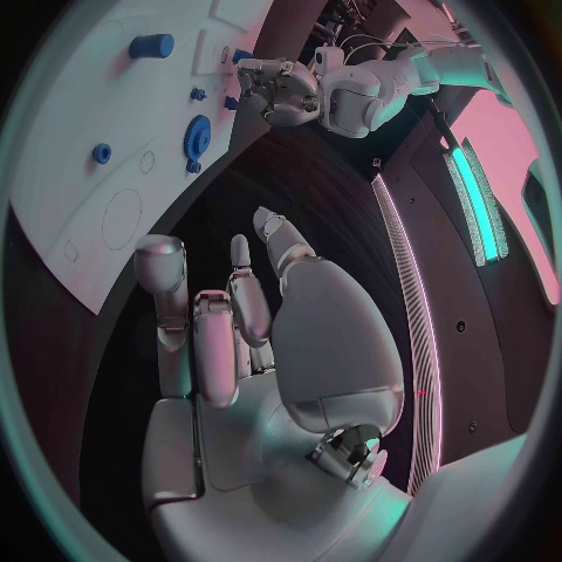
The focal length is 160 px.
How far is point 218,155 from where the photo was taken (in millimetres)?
310

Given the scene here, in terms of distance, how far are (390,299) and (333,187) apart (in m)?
1.010

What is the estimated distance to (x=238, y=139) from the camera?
381 millimetres

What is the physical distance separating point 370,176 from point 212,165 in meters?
3.153

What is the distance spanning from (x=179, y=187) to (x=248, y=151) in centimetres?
102.5

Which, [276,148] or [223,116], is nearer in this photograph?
[223,116]

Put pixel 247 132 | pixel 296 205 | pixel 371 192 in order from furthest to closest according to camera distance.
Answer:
pixel 371 192 > pixel 296 205 > pixel 247 132

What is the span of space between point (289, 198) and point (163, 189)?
0.914 meters

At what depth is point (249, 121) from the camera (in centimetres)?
38.0

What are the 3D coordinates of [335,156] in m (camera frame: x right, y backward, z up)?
(0.915, -2.075, 1.571)

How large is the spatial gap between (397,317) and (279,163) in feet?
4.638

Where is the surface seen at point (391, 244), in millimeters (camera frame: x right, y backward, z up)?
(1413, -1623, 371)

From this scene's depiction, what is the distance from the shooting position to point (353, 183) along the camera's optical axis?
1.865m

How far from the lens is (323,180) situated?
139.3 centimetres

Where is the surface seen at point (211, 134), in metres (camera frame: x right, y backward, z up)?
(-0.124, -0.234, 0.224)

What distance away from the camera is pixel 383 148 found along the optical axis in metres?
2.143

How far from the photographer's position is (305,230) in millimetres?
938

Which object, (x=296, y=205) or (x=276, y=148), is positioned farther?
(x=276, y=148)

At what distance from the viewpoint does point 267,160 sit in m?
1.078

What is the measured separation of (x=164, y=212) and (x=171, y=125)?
0.115 meters

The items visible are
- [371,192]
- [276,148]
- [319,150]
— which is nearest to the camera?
[276,148]

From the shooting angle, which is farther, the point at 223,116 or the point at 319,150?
the point at 319,150

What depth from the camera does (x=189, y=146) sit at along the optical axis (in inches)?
7.13
